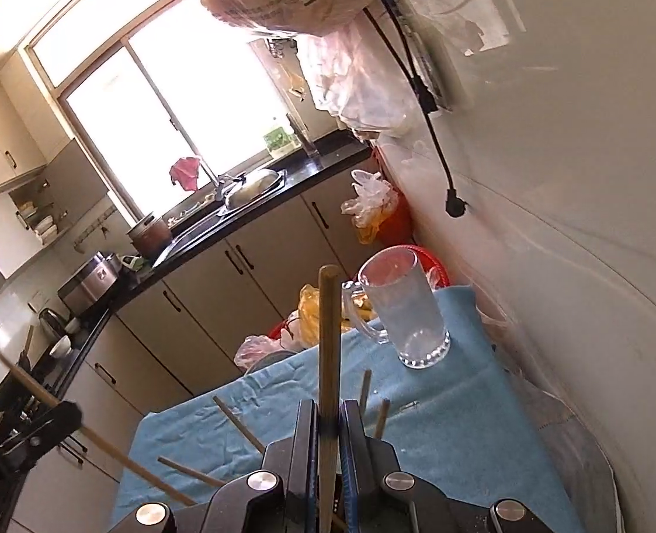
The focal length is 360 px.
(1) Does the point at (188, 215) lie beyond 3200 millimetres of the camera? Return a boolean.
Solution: False
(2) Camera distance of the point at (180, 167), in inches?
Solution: 65.3 inches
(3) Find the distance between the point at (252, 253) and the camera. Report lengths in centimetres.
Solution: 152.2 centimetres
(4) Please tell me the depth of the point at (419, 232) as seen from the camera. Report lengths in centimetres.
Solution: 133.3 centimetres
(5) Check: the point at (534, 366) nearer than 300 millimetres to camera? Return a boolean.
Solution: False
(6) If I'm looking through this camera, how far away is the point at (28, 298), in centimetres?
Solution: 155.5 centimetres
